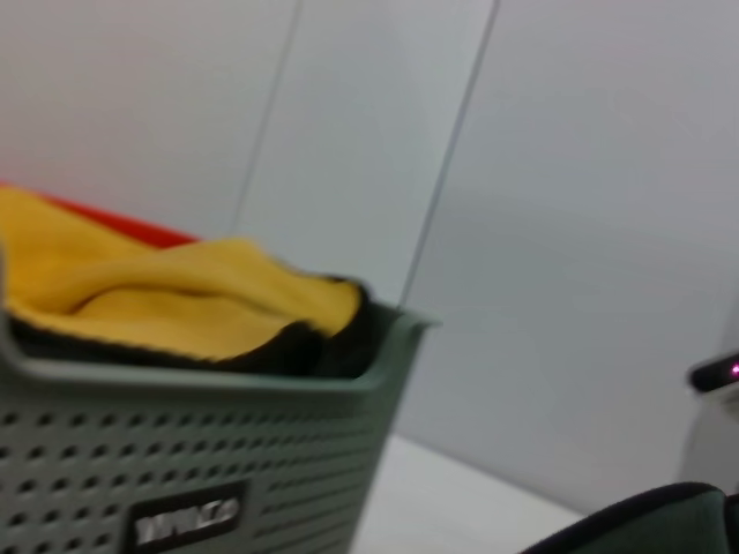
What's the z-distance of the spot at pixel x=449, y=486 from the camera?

83.0 centimeters

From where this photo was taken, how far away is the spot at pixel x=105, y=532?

22.4 centimeters

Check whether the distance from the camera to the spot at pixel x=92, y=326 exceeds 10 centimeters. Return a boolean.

True

